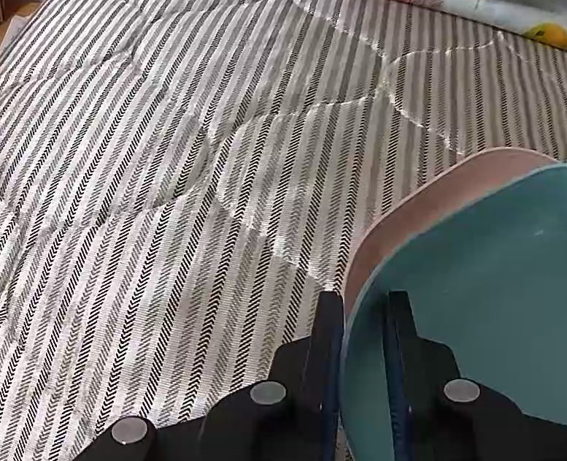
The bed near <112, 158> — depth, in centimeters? ~20.5 cm.
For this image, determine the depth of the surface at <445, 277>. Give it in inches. ~5.3 in.
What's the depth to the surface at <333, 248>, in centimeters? ~18.9 cm.
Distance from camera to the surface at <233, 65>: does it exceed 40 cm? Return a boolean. False
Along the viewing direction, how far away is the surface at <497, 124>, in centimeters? ~22.3 cm.
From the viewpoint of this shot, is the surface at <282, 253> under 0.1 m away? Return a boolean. False
